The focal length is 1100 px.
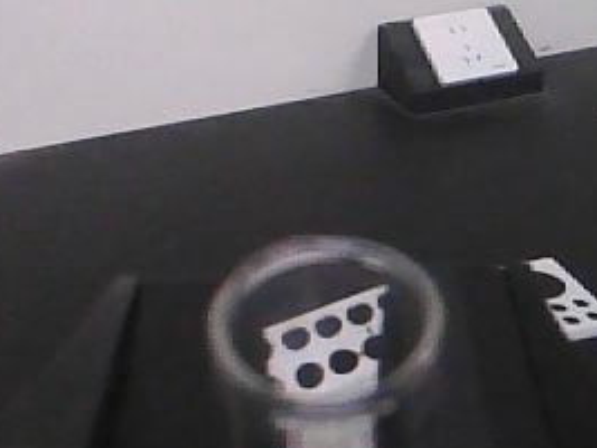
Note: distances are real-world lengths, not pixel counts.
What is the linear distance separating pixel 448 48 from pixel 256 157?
0.773 ft

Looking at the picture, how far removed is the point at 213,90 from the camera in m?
1.062

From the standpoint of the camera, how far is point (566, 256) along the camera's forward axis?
813 mm

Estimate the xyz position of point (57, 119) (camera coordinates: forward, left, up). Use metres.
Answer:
(1.020, 0.222, 0.096)

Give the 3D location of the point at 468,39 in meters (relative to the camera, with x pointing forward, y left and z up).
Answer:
(1.083, -0.170, 0.183)

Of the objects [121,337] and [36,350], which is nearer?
[121,337]

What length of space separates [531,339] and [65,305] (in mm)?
706

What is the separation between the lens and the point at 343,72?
110.3cm

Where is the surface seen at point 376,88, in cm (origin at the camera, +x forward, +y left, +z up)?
(111.9, -8.1, 13.7)

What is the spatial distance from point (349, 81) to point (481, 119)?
0.149m

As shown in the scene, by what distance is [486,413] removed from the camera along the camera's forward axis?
9.6cm

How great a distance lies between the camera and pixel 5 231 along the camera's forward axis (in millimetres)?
884

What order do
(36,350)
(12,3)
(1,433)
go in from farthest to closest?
1. (12,3)
2. (36,350)
3. (1,433)

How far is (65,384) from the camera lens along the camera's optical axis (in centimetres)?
10.0

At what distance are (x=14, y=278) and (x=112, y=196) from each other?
0.135 metres

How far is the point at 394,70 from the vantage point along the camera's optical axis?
1.077 metres

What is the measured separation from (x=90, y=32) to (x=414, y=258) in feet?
1.244

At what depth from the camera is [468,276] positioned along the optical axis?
0.381 ft

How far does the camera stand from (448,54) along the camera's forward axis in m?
1.069

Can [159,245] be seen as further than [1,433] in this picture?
Yes

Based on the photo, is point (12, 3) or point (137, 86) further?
point (137, 86)

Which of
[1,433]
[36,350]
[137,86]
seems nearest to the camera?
[1,433]
